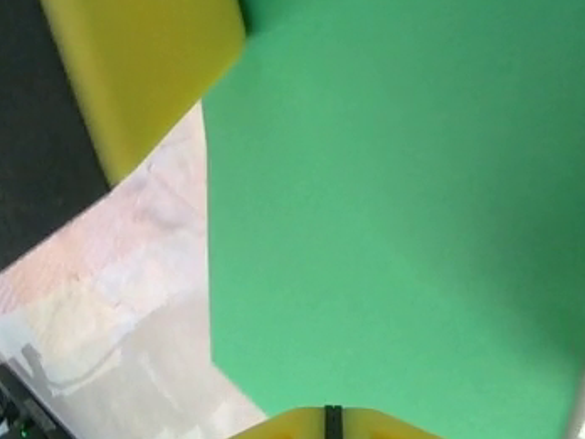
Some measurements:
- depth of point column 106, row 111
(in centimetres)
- ~9.7 cm
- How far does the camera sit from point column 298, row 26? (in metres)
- ~0.114 m
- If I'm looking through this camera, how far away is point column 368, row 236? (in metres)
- ~0.123 m
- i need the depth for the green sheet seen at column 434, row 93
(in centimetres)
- ~9.8 cm
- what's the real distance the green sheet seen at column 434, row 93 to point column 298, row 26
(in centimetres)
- ~3.0 cm
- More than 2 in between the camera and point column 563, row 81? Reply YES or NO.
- YES
